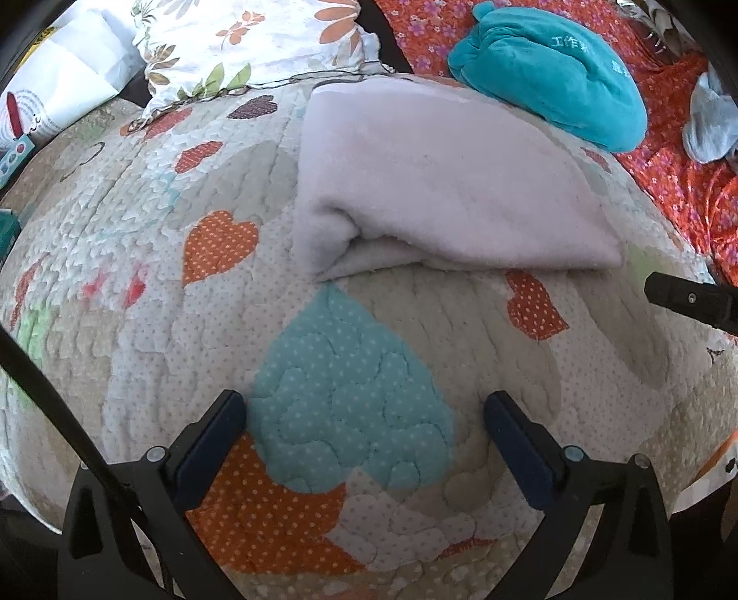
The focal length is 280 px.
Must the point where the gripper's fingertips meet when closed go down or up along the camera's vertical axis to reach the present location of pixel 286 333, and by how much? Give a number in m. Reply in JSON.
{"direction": "up", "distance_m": 0.024}

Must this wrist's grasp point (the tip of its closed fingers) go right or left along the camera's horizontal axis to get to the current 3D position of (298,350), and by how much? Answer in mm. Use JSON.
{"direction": "left", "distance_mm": 28}

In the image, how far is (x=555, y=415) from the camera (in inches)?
4.04

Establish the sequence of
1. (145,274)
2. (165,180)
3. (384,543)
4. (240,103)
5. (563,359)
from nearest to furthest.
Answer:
1. (384,543)
2. (563,359)
3. (145,274)
4. (165,180)
5. (240,103)

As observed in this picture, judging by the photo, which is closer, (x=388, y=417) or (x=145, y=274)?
(x=388, y=417)

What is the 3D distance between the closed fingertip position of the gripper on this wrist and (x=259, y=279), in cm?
7.5

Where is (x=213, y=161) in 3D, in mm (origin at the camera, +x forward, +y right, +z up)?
(217, -146, 141)

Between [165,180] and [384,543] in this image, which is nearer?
[384,543]

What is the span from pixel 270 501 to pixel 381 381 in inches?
2.71

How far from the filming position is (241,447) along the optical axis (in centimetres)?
9.8

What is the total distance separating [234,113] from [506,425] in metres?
0.42

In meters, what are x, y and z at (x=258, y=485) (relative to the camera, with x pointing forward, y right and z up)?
(0.091, -0.042, -0.070)

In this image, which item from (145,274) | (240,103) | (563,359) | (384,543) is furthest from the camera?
(240,103)

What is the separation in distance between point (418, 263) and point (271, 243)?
0.08 m

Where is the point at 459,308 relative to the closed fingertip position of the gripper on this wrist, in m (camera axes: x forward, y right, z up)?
(0.000, 0.046, 0.035)

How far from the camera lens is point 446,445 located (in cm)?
10.0

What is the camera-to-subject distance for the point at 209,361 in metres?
0.12

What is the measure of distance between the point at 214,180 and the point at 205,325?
14.5 centimetres

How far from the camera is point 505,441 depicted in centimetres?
8.4

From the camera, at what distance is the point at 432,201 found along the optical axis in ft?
0.41

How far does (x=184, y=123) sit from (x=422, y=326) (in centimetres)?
41.2

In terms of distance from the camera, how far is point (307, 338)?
0.401 ft

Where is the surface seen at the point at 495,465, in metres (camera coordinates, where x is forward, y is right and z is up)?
(0.095, 0.053, -0.064)

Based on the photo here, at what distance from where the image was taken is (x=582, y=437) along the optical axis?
0.10 meters

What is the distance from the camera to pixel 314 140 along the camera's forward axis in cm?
13.5

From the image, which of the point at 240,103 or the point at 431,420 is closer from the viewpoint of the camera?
the point at 431,420

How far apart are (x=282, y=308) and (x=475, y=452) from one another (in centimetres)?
10.7
